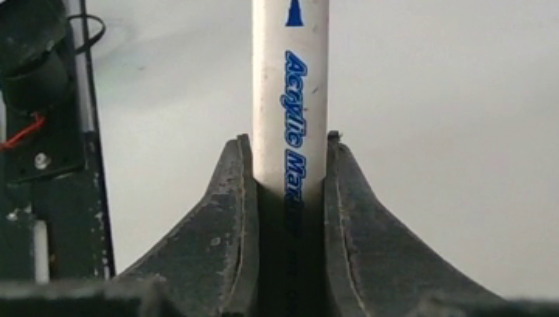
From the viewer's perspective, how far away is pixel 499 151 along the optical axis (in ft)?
1.983

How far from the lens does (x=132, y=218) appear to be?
598 millimetres

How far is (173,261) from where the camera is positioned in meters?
0.086

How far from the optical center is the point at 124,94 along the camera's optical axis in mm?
675

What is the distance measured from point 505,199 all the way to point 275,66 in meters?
0.513

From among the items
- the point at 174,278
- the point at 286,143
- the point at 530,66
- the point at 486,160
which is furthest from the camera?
the point at 530,66

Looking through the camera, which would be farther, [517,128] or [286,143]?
[517,128]

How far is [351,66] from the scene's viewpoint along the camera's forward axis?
67.2 centimetres

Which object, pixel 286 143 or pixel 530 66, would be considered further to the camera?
pixel 530 66

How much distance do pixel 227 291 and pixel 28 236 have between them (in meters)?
0.559

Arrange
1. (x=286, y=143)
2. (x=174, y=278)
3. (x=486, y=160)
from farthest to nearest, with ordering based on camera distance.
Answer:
(x=486, y=160), (x=286, y=143), (x=174, y=278)

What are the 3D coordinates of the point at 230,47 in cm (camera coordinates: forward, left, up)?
(69.6, 5.1, 11.7)

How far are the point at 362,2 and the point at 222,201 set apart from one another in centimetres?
64.4

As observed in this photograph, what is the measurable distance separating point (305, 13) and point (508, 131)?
21.70 inches

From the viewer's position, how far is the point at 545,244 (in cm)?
55.4

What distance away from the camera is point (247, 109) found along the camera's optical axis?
0.653 metres

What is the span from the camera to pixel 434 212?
57.8 cm

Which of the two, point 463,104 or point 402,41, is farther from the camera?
point 402,41

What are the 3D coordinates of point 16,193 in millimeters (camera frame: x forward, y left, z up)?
(614, 235, -30)

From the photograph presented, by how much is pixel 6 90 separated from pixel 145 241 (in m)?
0.192

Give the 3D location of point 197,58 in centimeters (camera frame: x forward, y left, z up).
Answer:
(69.3, 8.4, 10.5)

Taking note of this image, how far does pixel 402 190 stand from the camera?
592mm

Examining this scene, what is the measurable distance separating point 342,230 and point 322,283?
19 mm
